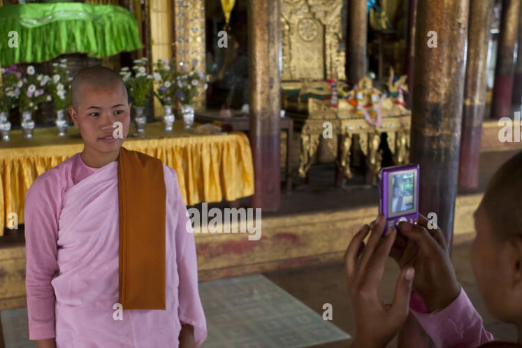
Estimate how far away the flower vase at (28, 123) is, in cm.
509.4
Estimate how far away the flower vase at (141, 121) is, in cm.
533.6
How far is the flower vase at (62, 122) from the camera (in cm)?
523.8
